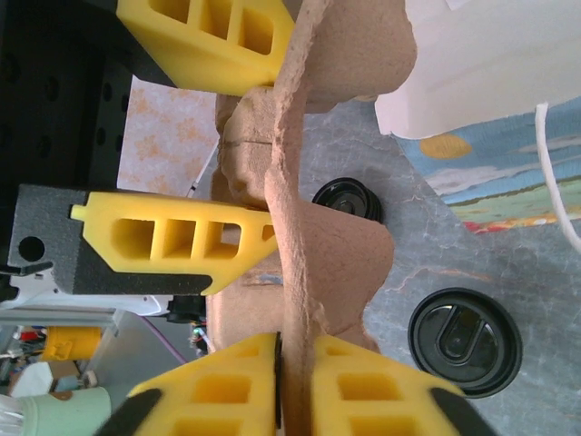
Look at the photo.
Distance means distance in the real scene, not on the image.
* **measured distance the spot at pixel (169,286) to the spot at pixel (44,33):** 7 cm.
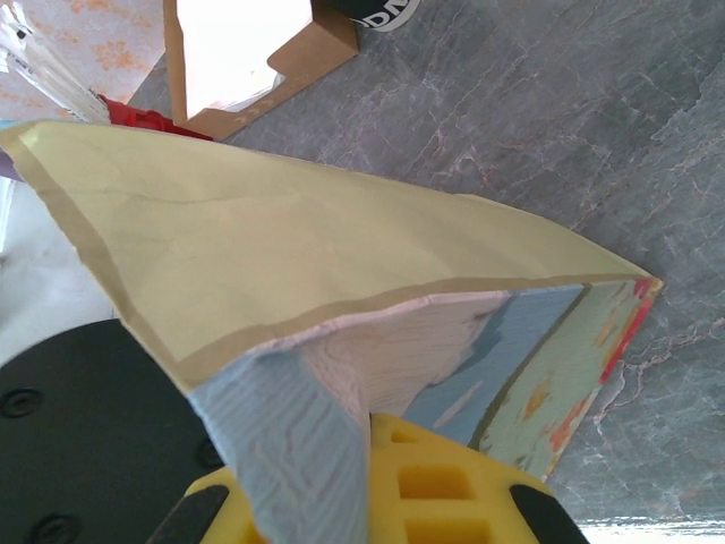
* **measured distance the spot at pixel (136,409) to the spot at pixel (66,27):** 66 cm.
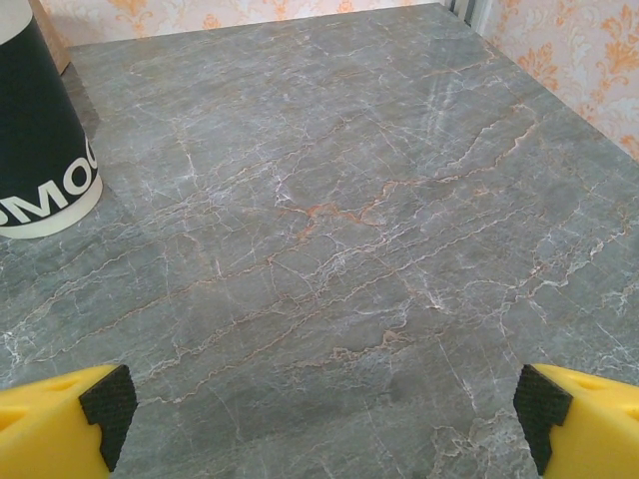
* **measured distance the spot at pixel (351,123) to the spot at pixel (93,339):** 20 cm.
